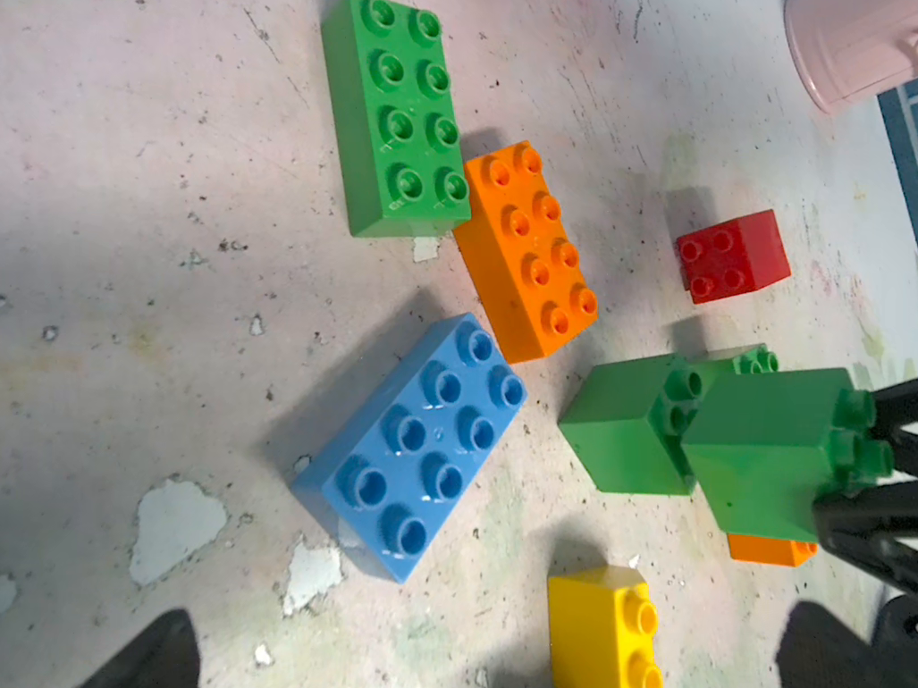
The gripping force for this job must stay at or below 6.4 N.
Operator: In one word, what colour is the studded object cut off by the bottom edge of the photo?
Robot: Yellow
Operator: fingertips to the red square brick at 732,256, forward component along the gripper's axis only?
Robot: about 7.2 inches
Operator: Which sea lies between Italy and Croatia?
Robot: The Adriatic Sea
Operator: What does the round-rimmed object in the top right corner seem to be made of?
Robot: Smooth plastic
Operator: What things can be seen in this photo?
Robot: Toy bricks, a pink container, black gripper fingers, a worn pale surface
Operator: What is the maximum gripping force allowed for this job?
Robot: The maximum gripping force allowed is 6.4 N.
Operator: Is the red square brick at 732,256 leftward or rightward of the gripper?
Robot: right
